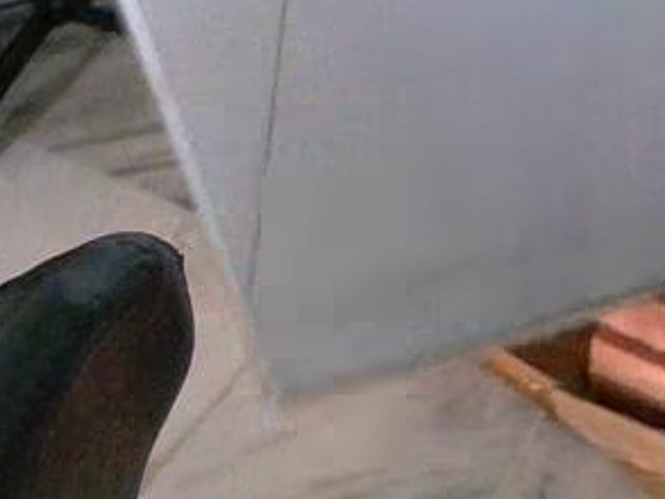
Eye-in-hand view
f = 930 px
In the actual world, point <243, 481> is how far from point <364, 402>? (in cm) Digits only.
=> 14.1
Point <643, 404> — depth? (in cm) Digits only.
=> 81.4
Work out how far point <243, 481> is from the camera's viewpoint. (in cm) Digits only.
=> 91.8
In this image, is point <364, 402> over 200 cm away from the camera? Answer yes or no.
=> no
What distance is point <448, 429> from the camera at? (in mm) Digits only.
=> 911
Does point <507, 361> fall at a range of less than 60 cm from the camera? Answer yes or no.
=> no
